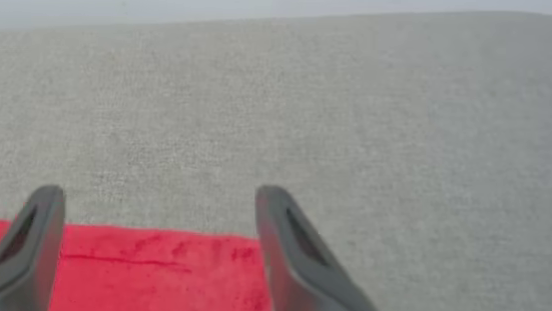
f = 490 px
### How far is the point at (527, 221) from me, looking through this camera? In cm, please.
About 27.6 cm

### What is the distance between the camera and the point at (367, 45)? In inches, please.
About 16.0 in

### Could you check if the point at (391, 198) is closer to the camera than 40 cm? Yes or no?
Yes

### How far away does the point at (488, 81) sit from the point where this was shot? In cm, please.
About 37.3 cm

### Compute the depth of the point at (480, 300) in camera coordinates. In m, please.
About 0.239 m

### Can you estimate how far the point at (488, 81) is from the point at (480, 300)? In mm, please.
About 183 mm

